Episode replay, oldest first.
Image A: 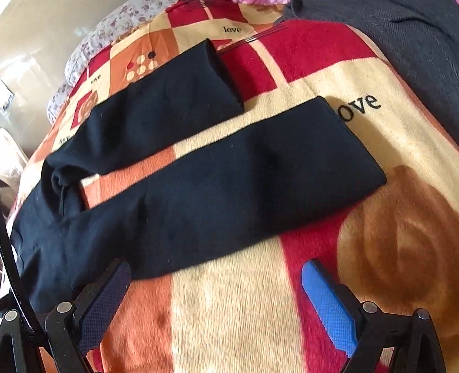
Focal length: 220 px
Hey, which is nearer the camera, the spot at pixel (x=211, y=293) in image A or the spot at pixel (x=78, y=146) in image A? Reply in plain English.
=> The spot at pixel (x=211, y=293) in image A is closer.
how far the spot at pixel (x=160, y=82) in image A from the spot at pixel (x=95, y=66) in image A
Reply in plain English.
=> About 0.720 m.
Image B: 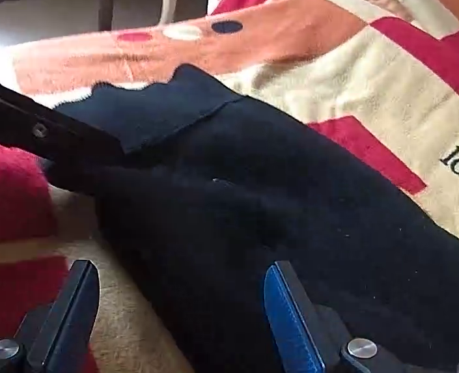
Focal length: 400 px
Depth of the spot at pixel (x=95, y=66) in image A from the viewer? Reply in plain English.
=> 0.658 m, roughly.
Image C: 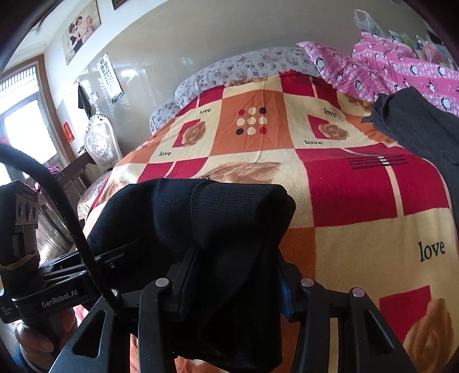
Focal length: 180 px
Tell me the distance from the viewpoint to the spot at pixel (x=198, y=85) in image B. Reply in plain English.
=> Roughly 0.230 m from the viewpoint.
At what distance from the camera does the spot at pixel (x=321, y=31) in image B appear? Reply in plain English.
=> About 0.380 m.
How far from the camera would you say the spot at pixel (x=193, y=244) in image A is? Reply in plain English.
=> Close to 0.154 m.
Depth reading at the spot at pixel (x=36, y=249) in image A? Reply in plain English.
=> Roughly 0.238 m from the viewpoint.
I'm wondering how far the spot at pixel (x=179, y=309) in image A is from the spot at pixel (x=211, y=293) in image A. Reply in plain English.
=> My estimate is 0.026 m.
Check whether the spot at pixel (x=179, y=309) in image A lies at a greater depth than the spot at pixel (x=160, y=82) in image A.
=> No
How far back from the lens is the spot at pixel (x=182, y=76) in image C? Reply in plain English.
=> Estimated at 0.956 m.
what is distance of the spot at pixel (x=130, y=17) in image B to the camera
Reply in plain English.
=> Around 1.718 m.
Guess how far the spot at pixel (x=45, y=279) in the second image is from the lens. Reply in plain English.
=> Its depth is about 0.152 m.
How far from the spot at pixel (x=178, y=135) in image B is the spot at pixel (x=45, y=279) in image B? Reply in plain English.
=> ~0.091 m
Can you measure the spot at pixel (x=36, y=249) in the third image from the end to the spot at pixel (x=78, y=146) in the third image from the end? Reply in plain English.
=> Around 0.189 m, point to point.
